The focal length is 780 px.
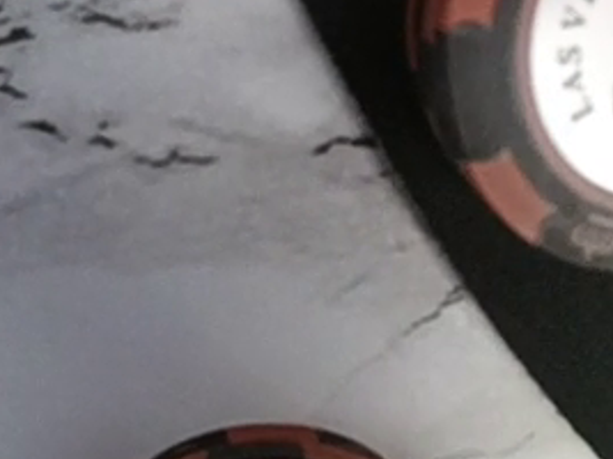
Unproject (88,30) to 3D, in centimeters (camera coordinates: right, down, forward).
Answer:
(-2.0, -1.8, 6.8)

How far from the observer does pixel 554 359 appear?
0.09m

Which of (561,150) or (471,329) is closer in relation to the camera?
(561,150)

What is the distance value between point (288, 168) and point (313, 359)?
0.073ft

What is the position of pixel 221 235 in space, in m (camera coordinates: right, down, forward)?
(-0.008, 0.001, 0.077)

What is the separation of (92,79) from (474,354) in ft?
0.17

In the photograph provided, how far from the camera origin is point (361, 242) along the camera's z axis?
7.9 centimetres

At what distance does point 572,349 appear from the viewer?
0.279 feet

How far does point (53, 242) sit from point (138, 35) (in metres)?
0.02

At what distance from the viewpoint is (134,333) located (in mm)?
81

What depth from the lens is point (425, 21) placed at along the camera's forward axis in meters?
0.06

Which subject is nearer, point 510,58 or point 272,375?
point 510,58

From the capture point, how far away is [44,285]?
0.255 ft

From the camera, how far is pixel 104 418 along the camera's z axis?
0.279 feet

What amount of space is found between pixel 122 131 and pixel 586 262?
4.4 centimetres

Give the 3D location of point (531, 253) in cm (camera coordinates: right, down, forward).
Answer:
(2.4, 0.3, 8.0)

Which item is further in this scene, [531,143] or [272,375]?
[272,375]

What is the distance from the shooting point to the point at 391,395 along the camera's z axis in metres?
0.09

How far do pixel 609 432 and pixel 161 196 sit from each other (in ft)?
0.20

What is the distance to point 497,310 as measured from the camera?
82 mm

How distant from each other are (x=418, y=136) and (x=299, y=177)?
0.040 feet
